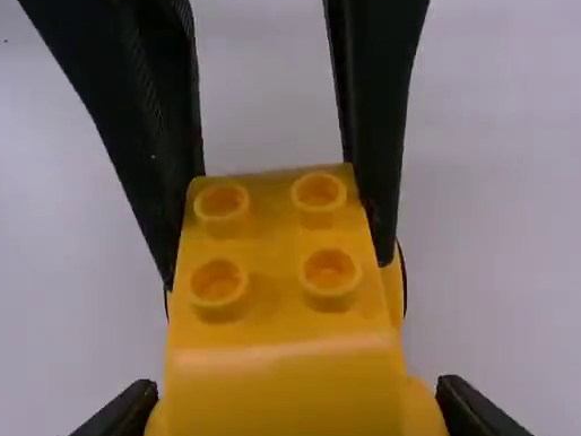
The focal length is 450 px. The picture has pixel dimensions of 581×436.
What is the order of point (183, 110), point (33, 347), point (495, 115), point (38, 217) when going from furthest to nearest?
point (495, 115)
point (38, 217)
point (33, 347)
point (183, 110)

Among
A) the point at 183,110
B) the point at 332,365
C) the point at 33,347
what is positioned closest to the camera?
the point at 332,365

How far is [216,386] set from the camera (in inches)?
2.38

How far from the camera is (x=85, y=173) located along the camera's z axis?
182 millimetres

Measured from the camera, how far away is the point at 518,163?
17.6cm

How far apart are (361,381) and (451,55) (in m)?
0.22

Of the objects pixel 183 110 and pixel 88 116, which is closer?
pixel 183 110

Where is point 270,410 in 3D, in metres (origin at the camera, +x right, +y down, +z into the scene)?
(-0.003, 0.027, 0.060)

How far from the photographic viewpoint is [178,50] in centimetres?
10.0

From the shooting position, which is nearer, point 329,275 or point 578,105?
point 329,275

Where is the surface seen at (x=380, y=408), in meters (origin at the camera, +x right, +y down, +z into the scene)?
(0.012, 0.026, 0.059)

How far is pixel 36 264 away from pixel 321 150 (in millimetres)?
114

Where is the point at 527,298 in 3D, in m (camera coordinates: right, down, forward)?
(0.073, 0.025, 0.132)

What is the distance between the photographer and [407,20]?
0.07 meters

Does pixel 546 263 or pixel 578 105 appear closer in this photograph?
pixel 546 263

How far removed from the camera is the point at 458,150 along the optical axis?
7.20 inches

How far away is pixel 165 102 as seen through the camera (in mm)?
91

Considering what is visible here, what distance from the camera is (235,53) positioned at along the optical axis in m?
0.25

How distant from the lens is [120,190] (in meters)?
0.17

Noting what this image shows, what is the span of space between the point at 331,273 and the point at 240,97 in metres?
0.16

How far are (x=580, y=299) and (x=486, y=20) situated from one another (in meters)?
0.20

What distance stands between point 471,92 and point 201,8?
7.12 inches

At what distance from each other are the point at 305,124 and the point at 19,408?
147 millimetres
